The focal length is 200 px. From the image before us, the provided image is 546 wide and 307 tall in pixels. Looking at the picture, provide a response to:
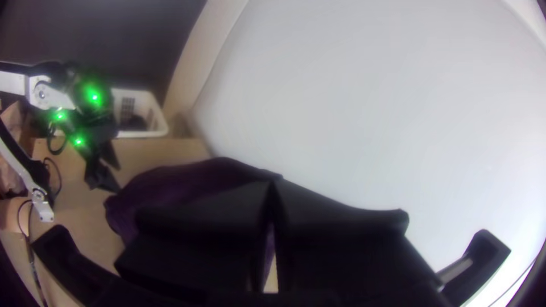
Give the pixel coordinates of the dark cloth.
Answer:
(170,182)

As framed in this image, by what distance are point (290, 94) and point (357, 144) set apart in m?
0.294

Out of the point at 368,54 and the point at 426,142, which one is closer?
the point at 426,142

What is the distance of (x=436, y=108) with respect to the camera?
392mm

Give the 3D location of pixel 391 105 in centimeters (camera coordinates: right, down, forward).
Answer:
(33.6, -7.1, 48.2)

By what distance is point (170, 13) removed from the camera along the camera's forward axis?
112.7 centimetres

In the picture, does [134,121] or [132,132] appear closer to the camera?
[132,132]

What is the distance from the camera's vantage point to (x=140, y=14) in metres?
0.977

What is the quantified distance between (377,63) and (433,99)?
20.2cm

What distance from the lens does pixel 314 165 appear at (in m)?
0.628

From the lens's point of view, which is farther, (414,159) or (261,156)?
(261,156)

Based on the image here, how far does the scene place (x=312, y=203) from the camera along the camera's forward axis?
56mm

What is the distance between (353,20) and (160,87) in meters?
1.566

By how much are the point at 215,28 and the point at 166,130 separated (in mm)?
741

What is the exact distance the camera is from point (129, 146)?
0.573m

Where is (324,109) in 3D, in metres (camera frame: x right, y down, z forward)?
(0.164, -0.067, 0.615)

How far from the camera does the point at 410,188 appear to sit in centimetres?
43.4

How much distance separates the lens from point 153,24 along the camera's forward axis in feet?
3.597
